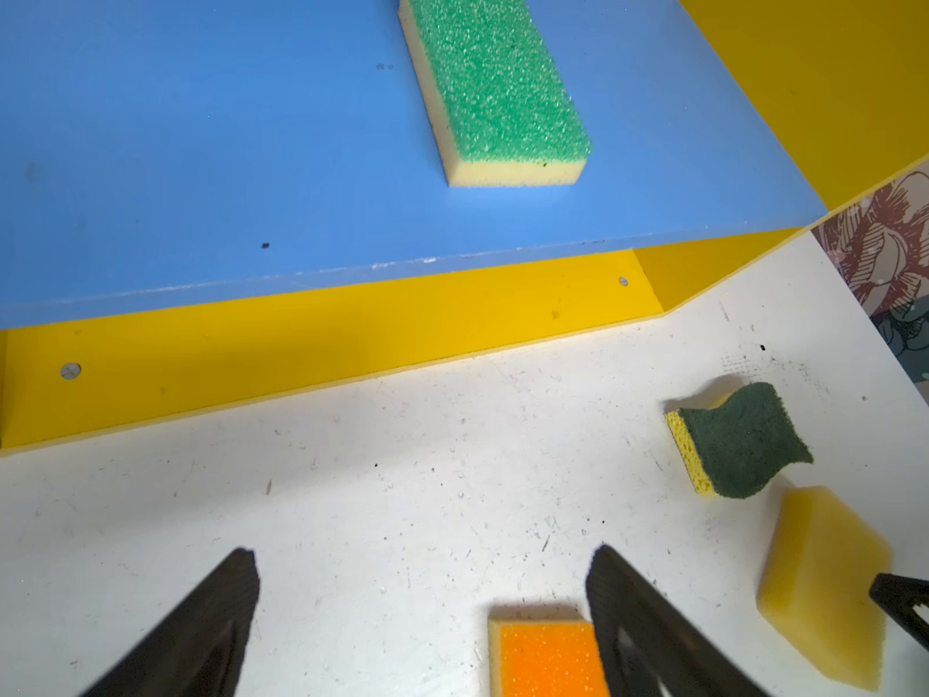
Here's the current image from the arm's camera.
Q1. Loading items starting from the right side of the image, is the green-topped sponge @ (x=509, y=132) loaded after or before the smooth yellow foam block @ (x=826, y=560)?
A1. after

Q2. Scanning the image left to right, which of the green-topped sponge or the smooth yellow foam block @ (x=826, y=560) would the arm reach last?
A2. the smooth yellow foam block

